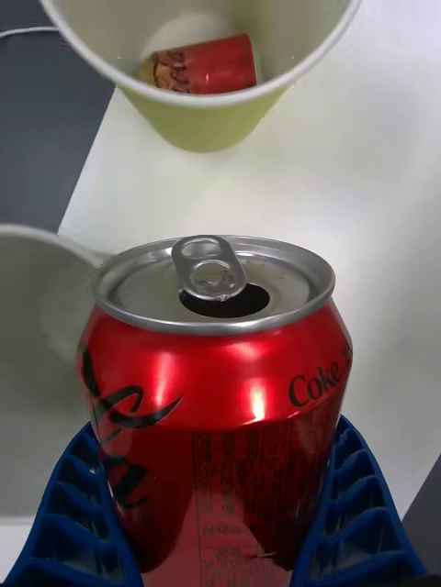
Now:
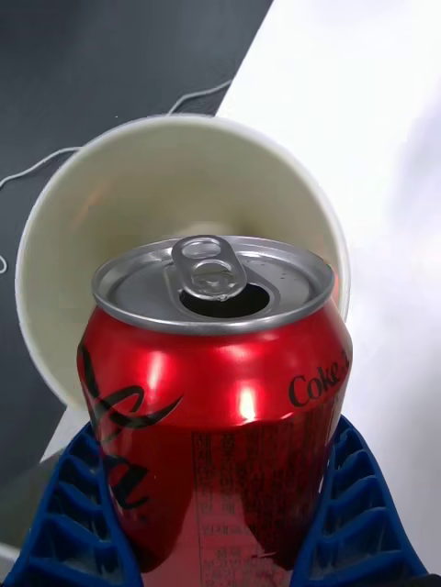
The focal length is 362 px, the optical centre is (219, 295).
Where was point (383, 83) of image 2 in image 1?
out of view
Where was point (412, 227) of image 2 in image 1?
[403, 20]
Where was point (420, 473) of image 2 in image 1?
[409, 269]
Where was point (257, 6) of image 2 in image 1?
out of view
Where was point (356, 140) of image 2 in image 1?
out of view
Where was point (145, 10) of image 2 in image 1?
out of view
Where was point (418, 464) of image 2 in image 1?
[408, 261]
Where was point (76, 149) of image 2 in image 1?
[23, 31]
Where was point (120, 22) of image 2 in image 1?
out of view
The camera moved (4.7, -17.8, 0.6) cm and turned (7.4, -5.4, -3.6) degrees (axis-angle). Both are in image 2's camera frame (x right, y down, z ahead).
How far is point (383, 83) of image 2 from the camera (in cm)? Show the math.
Match in image 1: out of view, so can't triangulate
Depth by eye ≈ 42.5 cm
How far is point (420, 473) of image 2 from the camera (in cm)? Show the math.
Match in image 1: (409, 269)
Lens distortion: small
Corrected for the turn = (409, 269) rotated by (-7.4, 5.4, 3.6) degrees = (455, 329)
Disparity in y = 329 - 473 = -144 px
Pixels from centre = 329 - 295 = 34 px
Depth = (focal length · move down - pixels from centre · move ahead) / disparity = (362 · (-17.8) - 34 · 0.6) / (-144) = (-6443.6 - 20.4) / (-144) = -6464 / (-144) = 44.9 cm
